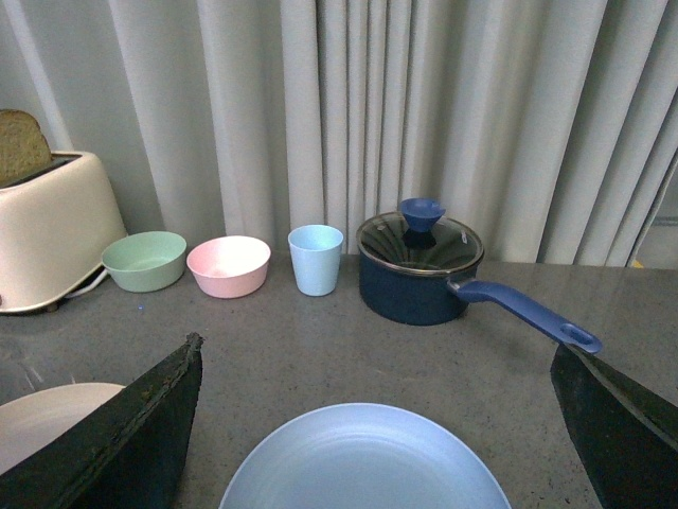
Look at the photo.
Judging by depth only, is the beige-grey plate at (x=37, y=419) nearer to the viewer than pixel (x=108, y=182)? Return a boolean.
True
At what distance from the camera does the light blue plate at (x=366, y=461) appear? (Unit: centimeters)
37.0 cm
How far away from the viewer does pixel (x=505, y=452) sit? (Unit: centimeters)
39.1 cm
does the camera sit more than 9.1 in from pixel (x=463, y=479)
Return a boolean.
True
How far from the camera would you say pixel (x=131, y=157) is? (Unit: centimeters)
67.6 cm
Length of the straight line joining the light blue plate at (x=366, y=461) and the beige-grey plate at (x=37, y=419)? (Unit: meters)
0.310 m
